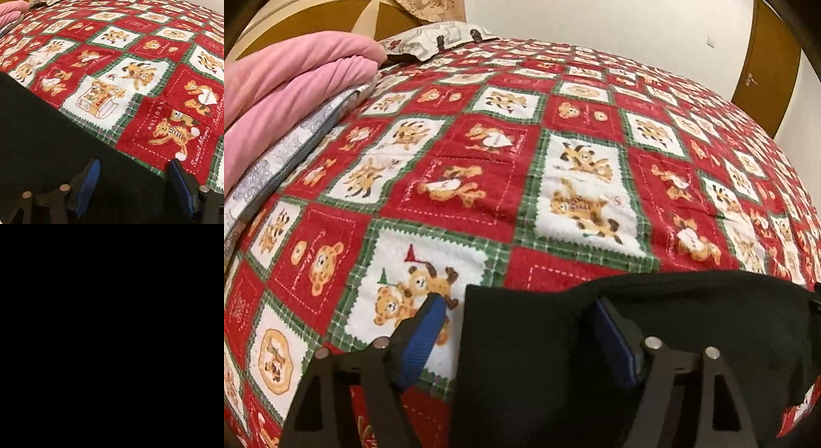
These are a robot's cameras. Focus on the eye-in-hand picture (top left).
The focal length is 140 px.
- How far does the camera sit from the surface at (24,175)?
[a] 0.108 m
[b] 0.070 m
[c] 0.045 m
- a
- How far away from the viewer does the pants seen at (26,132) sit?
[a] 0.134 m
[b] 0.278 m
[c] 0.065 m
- a
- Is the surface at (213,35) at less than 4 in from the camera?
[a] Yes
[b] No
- b
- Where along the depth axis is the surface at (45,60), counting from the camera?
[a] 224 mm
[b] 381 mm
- a
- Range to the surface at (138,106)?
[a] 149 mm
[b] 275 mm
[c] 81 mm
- a
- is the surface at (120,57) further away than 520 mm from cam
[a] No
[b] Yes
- a
